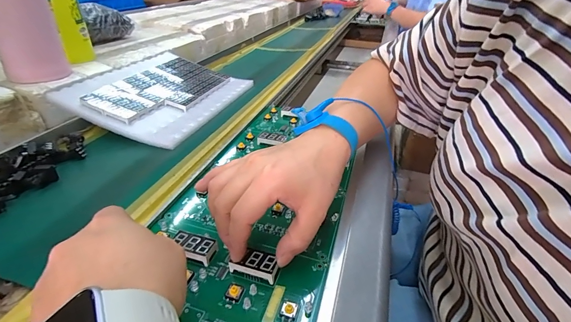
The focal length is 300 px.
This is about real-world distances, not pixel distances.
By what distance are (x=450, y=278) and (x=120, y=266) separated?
31.0cm

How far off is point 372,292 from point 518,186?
0.120 meters

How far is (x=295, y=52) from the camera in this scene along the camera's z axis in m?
0.831

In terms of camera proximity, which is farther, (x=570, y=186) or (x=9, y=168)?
(x=9, y=168)

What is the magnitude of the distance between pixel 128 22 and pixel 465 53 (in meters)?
0.686

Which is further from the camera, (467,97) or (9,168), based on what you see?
(9,168)

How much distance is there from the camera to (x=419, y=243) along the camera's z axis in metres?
0.480

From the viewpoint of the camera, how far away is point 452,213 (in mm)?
250

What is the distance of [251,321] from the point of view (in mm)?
220

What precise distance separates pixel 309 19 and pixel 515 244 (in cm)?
134.3

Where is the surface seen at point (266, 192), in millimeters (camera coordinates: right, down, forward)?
(-14, 23, 224)

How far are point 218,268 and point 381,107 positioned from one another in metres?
0.247

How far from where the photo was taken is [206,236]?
27.2cm

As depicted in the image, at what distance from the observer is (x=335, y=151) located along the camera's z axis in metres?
0.260

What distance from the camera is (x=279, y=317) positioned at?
0.222 metres

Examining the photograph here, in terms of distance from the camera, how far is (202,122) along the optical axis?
0.451 m

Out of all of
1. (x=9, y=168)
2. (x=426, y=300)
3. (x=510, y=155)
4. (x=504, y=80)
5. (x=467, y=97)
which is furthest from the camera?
(x=426, y=300)

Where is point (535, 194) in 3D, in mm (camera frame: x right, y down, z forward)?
(149, 20, 181)

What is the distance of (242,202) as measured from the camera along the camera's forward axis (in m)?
0.229

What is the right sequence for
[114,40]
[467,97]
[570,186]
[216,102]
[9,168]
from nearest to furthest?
[570,186] → [467,97] → [9,168] → [216,102] → [114,40]

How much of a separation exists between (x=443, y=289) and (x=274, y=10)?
1.179 meters

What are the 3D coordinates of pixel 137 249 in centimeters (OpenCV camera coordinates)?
(-7.6, 4.6, 15.6)

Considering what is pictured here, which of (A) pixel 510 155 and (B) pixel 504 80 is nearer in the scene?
(A) pixel 510 155
